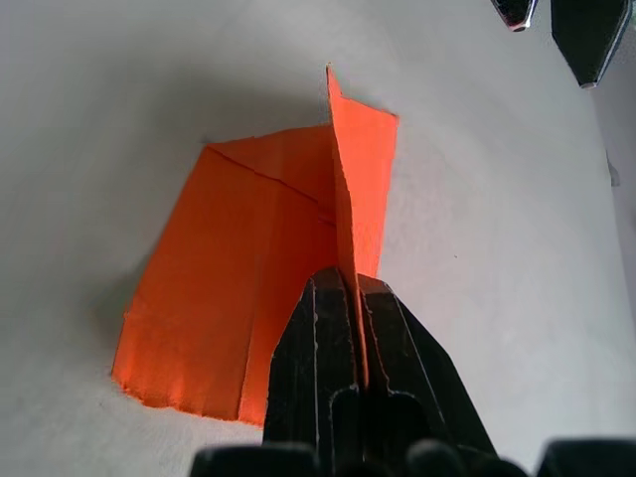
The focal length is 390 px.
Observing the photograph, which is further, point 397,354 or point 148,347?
point 148,347

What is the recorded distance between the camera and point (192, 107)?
11.8cm

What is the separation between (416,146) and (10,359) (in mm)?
160

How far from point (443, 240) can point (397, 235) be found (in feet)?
0.093

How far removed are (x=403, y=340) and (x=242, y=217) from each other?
2.54 inches

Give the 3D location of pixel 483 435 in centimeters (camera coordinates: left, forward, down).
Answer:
(-2.4, 5.5, 2.8)

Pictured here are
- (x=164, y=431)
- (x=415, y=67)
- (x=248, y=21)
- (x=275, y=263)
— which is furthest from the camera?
(x=415, y=67)

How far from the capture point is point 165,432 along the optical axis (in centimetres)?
8.7

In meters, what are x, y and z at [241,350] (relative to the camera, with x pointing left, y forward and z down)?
(0.020, 0.099, 0.029)

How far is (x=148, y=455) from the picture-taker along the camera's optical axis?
8.4 cm

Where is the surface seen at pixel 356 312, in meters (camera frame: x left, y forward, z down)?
(-0.007, 0.074, 0.015)

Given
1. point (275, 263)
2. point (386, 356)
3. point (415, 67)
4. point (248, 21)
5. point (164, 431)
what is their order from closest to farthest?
point (386, 356) → point (164, 431) → point (275, 263) → point (248, 21) → point (415, 67)

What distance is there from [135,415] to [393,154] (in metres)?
0.131

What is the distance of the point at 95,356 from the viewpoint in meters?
0.085

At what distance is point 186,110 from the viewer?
0.383 feet

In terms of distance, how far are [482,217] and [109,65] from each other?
16.8 centimetres

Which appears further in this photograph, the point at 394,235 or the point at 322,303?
the point at 394,235

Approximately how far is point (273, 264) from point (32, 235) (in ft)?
0.191

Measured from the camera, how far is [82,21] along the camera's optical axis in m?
0.108

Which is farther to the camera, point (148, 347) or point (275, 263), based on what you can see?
point (275, 263)

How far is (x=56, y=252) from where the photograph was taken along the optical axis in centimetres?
8.7

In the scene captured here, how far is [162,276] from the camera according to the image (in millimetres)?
99

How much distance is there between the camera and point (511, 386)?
166 millimetres
